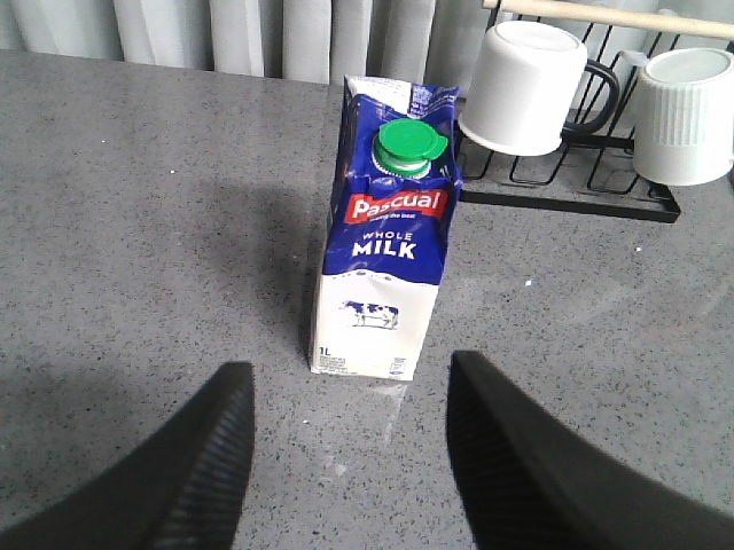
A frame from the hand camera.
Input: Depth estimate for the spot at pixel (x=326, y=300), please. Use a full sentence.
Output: In this image, the depth of the spot at pixel (x=326, y=300) is roughly 34.4 cm.
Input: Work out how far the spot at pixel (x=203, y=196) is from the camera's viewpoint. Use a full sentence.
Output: The distance from the camera to the spot at pixel (x=203, y=196) is 52.3 cm.
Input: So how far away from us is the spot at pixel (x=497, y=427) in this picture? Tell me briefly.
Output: The spot at pixel (x=497, y=427) sits 8.7 cm from the camera.
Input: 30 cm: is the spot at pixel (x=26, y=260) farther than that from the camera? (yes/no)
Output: Yes
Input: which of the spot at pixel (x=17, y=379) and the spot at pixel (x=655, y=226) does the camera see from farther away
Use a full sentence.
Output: Of the spot at pixel (x=17, y=379) and the spot at pixel (x=655, y=226), the more distant from the viewpoint is the spot at pixel (x=655, y=226).
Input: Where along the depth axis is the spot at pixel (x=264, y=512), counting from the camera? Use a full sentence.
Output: The estimated depth of the spot at pixel (x=264, y=512) from the camera is 33.5 cm.
